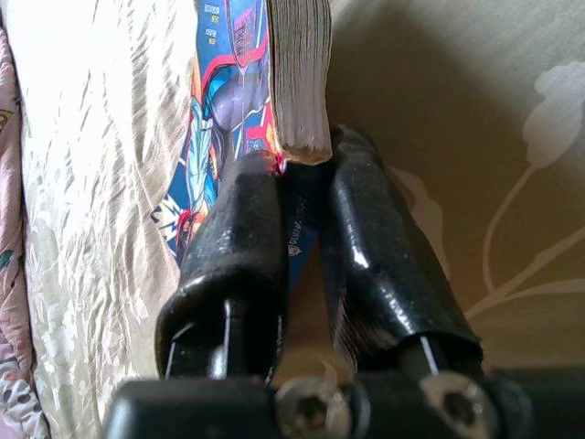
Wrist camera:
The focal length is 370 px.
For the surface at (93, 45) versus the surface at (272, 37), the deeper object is the surface at (93, 45).
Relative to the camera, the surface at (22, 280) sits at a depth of 30.9 inches.
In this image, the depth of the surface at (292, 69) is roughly 3.1 inches.
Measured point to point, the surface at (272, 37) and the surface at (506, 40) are 2.3 inches apart.
